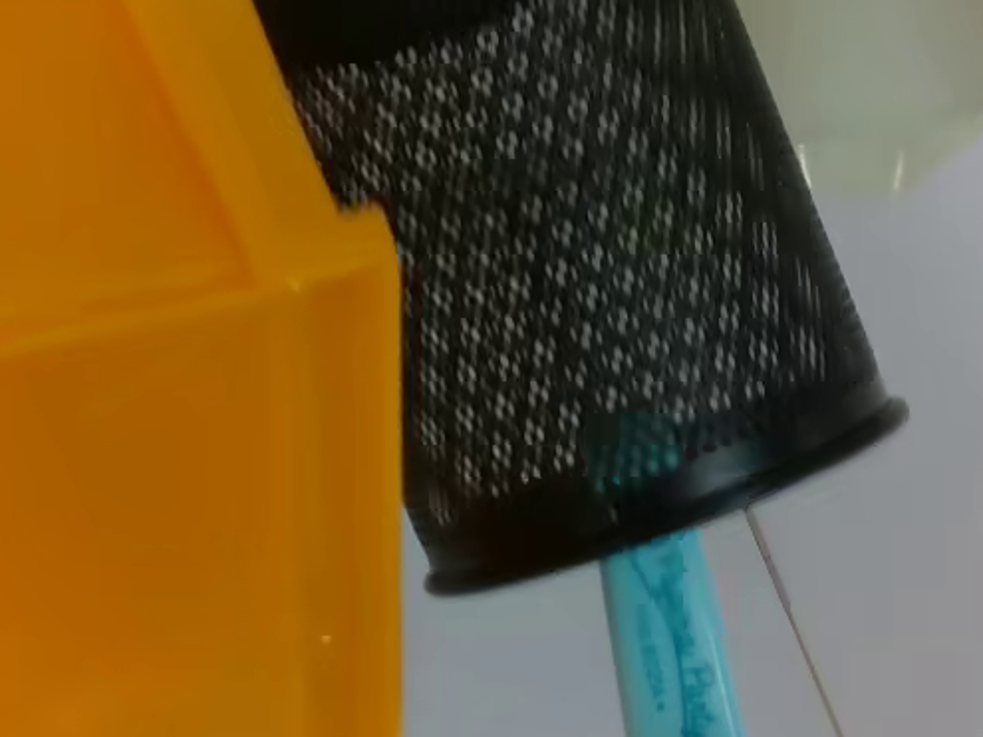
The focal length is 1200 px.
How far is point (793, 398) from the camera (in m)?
0.165
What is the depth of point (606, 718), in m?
0.443
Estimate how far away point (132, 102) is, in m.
0.109
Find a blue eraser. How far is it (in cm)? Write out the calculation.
Location: (674, 650)
Edge pixels: (623, 699), (730, 677)
Span in the image = √((730 − 623)² + (699 − 677)²) = 109 px
Physical span ≈ 1.5 cm
Depth = focal length × physical span / span in the image = 1200 × 1.5 / 109 = 16.5 cm
